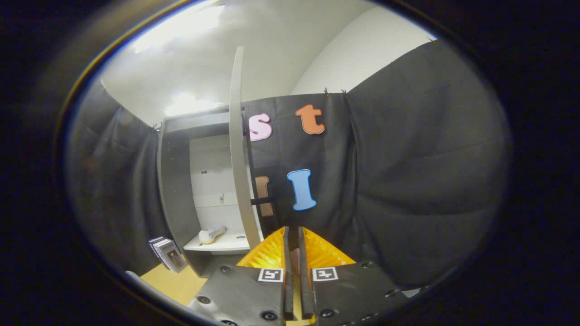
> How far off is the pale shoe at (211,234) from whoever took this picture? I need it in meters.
It's about 0.494 m away.
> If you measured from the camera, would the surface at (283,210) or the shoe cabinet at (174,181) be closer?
That's the shoe cabinet at (174,181).
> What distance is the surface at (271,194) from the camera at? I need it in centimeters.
That's 93.9 cm.
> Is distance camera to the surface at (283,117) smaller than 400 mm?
no
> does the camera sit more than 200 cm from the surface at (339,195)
no
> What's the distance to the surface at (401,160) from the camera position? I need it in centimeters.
Around 67.6 cm.
